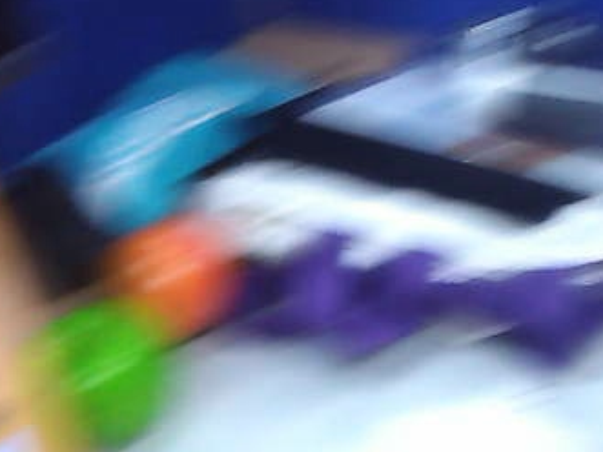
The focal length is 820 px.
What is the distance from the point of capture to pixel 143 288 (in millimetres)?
520

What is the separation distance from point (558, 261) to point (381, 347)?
12.5 cm

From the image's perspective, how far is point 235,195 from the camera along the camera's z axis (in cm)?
54.8

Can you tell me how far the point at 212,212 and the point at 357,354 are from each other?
13.2 centimetres

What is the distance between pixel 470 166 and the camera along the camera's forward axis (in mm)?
574

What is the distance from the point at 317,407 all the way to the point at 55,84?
1.256ft

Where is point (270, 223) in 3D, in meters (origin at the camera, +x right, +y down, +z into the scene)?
(-0.019, -0.001, 0.520)

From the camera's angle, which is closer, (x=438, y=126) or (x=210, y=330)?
(x=210, y=330)

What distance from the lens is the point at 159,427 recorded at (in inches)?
20.01

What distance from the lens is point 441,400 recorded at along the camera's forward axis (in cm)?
48.1

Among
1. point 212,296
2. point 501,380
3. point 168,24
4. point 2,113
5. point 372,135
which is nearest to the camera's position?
point 501,380

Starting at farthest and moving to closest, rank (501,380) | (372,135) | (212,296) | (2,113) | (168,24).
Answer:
(168,24) > (2,113) > (372,135) > (212,296) > (501,380)

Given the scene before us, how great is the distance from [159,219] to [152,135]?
2.83 inches

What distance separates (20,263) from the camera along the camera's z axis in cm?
57.4

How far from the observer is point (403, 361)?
0.51 metres

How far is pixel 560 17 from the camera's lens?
2.323 ft

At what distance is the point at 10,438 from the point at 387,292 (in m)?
0.27

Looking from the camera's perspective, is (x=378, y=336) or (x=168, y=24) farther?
(x=168, y=24)

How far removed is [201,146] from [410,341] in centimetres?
24.0

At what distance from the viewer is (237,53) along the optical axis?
898mm

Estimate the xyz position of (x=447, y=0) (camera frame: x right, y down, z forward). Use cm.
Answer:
(13.5, -20.7, 77.7)

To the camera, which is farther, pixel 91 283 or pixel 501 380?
pixel 91 283

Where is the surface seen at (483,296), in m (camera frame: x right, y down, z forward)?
(0.108, 0.041, 0.483)
